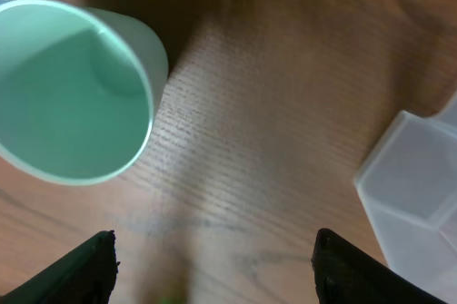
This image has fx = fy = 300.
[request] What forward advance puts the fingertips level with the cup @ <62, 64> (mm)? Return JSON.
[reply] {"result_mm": 98}
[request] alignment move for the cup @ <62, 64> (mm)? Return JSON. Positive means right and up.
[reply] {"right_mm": -82, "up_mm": 38}
